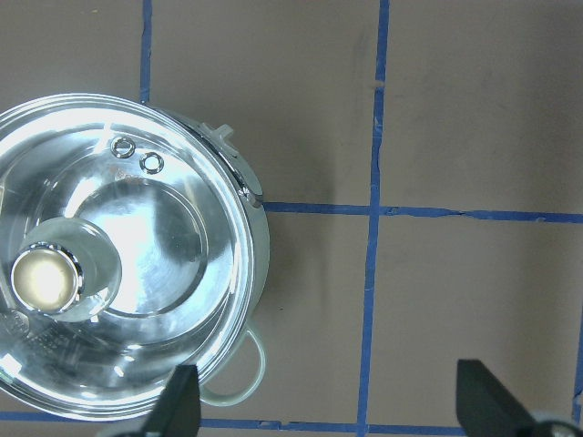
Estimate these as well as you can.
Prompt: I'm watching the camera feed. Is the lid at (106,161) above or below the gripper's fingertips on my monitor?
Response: above

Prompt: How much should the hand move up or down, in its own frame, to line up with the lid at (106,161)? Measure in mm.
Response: 89 millimetres up

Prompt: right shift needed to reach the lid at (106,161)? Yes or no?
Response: no

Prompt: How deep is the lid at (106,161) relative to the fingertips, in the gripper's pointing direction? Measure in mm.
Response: 220 millimetres

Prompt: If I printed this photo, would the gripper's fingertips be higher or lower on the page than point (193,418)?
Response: higher

